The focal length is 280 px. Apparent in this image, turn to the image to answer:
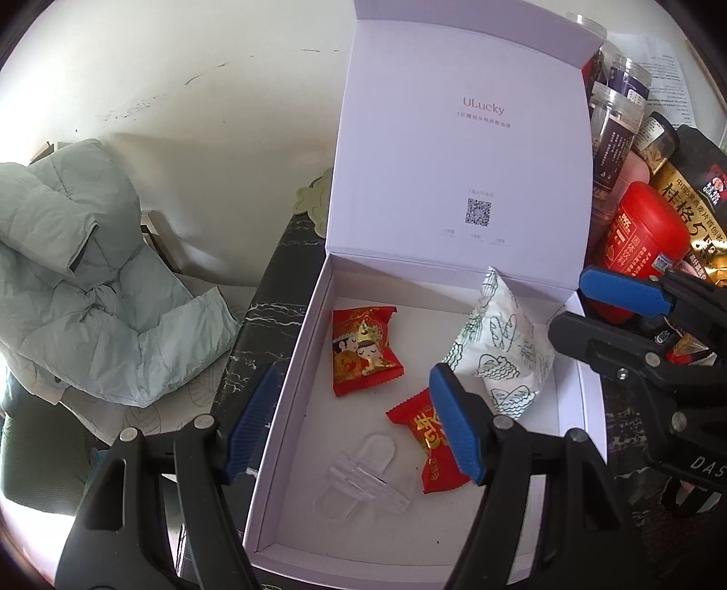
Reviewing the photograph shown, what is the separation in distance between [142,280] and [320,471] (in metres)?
0.606

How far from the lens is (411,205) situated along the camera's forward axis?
0.646ft

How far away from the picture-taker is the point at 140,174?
44.7 cm

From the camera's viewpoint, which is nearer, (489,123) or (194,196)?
(489,123)

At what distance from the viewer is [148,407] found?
16.62 inches

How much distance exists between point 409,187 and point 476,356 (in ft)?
0.419

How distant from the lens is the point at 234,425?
73 mm

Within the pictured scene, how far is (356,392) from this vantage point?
201 millimetres

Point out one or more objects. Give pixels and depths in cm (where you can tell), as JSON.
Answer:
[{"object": "dark marbled table", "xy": [255, 345], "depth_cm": 23.1}, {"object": "open pale lilac cardboard box", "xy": [291, 377], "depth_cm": 15.9}, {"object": "clear plastic clip", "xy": [359, 477]}, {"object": "red canister", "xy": [645, 241]}]

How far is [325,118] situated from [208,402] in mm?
539

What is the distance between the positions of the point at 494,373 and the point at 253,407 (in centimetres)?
15.1

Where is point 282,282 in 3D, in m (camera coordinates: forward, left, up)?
(0.273, 0.073, 0.008)

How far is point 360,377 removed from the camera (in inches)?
7.52

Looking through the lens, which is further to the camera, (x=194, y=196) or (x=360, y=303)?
(x=194, y=196)

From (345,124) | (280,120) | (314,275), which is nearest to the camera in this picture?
(345,124)

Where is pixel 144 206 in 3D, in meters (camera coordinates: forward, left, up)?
(0.522, 0.519, 0.209)

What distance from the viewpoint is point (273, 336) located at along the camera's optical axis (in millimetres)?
237

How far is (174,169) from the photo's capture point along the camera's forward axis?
0.438 metres
